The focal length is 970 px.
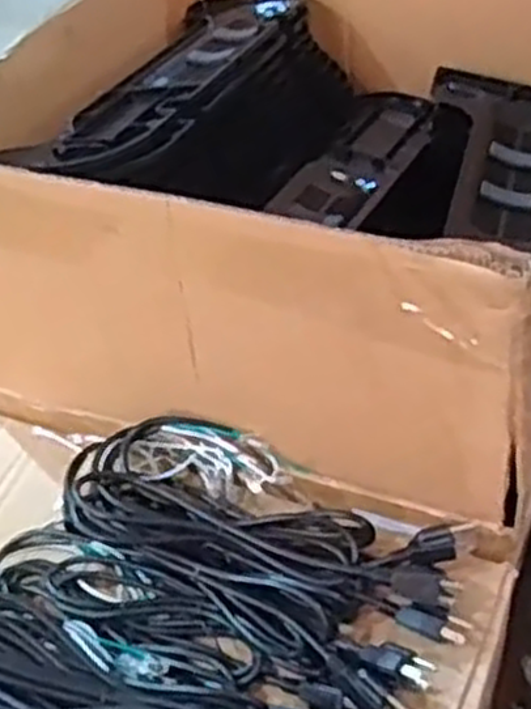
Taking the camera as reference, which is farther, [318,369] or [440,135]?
[440,135]

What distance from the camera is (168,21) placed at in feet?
3.797

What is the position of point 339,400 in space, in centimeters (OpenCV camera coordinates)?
(5.7, 3.6, 76.7)

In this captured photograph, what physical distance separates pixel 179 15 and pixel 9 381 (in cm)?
52.5

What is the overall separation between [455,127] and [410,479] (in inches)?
17.74

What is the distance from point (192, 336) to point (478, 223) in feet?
1.104

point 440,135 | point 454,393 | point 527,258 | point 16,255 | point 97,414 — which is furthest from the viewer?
point 440,135

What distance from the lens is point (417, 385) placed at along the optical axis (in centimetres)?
71.9

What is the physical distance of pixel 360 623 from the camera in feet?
2.494

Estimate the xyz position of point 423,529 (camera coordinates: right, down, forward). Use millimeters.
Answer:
(126, 141, 792)

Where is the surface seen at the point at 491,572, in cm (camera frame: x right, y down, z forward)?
(17.5, 17.0, 76.9)

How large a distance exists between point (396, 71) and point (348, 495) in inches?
23.24

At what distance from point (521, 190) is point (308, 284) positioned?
1.318 ft

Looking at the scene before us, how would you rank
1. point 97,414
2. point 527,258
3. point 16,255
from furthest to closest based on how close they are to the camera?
point 97,414 > point 16,255 > point 527,258

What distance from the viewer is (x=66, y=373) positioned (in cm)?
88.4

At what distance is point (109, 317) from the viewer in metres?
0.801

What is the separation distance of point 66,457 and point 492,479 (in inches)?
15.44

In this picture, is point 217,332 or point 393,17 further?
point 393,17

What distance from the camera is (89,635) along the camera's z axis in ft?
2.464

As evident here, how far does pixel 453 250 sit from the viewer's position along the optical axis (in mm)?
612

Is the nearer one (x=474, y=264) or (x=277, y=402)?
(x=474, y=264)

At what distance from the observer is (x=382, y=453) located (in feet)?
2.569

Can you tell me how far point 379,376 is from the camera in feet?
2.401
